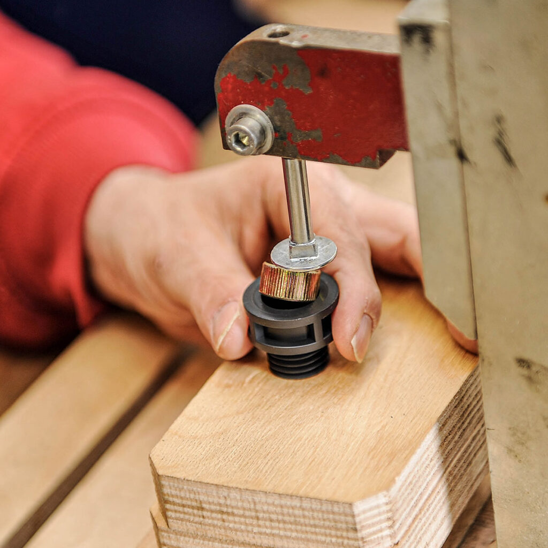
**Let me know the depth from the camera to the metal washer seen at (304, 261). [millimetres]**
415mm

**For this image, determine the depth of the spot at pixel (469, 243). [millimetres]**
363mm

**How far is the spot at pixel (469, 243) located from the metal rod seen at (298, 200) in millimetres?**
65mm

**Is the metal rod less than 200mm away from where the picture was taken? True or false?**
false

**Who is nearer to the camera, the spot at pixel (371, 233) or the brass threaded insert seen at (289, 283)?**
the brass threaded insert seen at (289, 283)

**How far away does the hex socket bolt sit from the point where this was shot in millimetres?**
374mm

